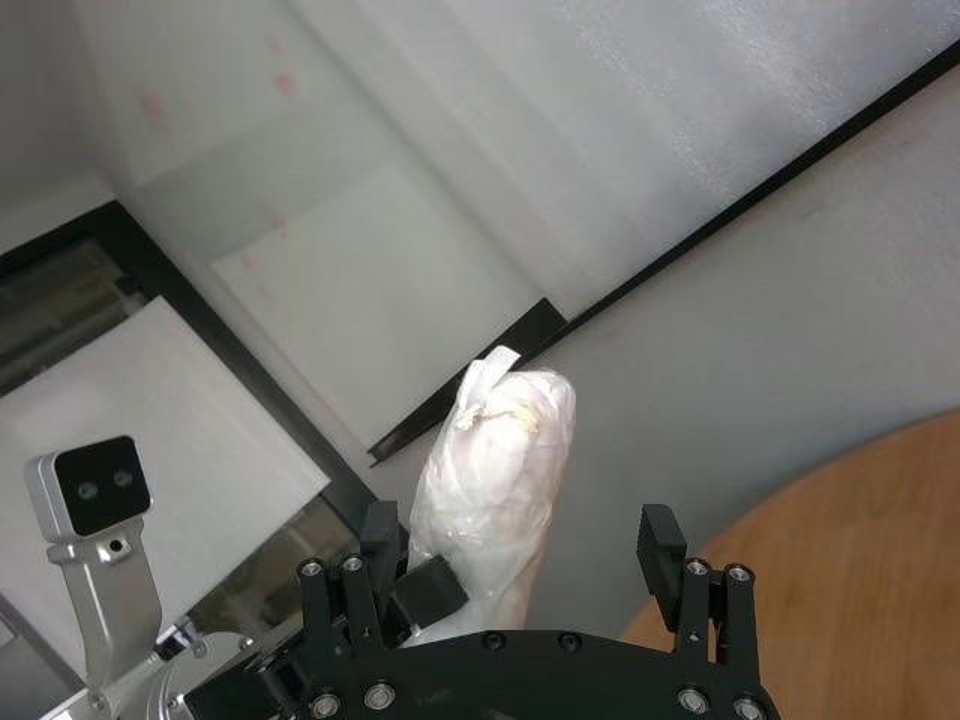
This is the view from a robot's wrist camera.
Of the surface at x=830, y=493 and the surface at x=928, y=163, the surface at x=830, y=493 is lower.
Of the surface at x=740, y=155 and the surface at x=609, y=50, the surface at x=609, y=50 is higher.
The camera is 0.296 m above the table.
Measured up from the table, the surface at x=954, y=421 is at 0.000 m.
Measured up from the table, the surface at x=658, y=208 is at 0.288 m.
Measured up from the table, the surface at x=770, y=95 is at 0.296 m.
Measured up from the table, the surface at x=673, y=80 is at 0.356 m.
